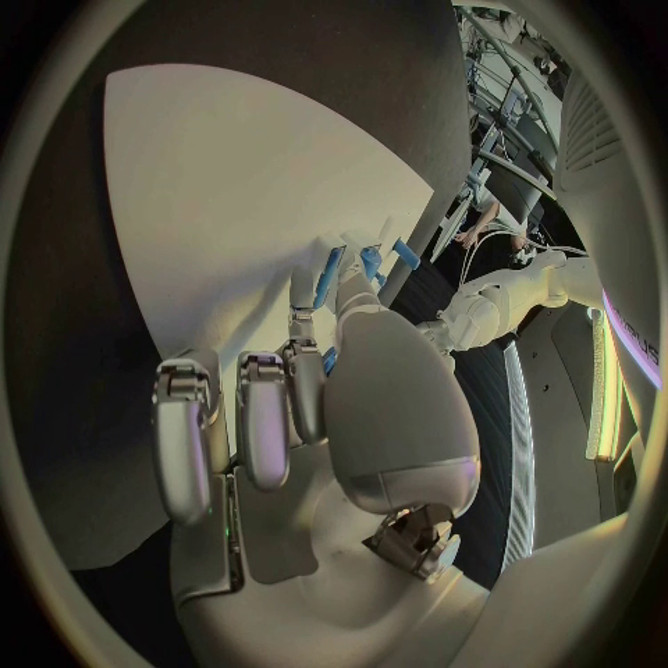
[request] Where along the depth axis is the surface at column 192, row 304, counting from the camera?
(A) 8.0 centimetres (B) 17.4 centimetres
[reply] (A) 8.0 centimetres
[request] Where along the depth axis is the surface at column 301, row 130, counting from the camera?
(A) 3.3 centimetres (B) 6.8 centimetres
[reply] (B) 6.8 centimetres
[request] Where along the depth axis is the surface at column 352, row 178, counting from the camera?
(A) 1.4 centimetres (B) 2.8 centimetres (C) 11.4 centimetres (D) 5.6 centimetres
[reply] (C) 11.4 centimetres
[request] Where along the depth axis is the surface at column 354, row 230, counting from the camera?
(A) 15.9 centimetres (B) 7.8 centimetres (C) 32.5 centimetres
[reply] (A) 15.9 centimetres
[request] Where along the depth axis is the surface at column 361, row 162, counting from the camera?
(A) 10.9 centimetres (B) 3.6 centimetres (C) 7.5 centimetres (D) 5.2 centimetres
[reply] (A) 10.9 centimetres
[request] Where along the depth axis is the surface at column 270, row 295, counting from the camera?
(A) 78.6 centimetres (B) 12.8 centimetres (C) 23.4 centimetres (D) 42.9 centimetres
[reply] (B) 12.8 centimetres
